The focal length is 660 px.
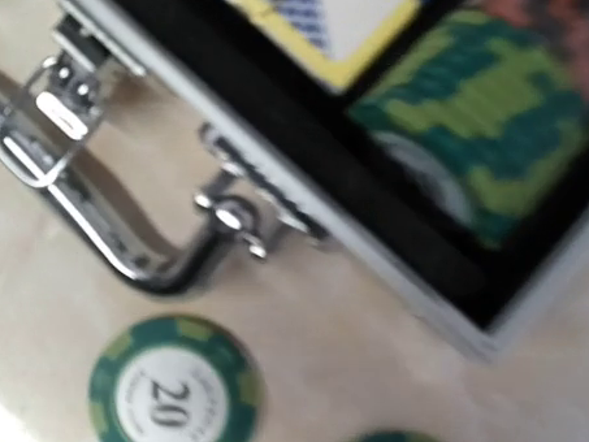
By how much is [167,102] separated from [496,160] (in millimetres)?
81

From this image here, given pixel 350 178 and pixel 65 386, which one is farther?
pixel 65 386

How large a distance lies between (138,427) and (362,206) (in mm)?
78

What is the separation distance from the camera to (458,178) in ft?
0.38

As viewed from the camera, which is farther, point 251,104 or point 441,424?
point 441,424

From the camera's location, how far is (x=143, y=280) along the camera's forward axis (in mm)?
142

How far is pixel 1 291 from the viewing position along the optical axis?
0.509 ft

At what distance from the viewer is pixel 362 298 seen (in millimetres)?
156

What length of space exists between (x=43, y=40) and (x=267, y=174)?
76mm

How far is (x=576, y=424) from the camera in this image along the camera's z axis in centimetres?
15.4

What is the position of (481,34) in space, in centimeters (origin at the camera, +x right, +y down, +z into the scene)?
(3.5, -3.5, 11.8)

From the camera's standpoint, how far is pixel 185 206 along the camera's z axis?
0.16 meters

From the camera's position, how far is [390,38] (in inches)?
5.28

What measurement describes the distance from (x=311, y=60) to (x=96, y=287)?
7.4 cm

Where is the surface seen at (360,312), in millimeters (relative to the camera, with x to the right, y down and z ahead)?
(16, 22, 156)

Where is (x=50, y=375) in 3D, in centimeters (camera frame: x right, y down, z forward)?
(-5.9, 3.8, 15.4)

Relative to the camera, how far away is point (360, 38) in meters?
0.13

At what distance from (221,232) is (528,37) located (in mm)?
69

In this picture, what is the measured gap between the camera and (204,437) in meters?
0.15

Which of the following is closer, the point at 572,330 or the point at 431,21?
the point at 431,21

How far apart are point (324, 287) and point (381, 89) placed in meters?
0.05
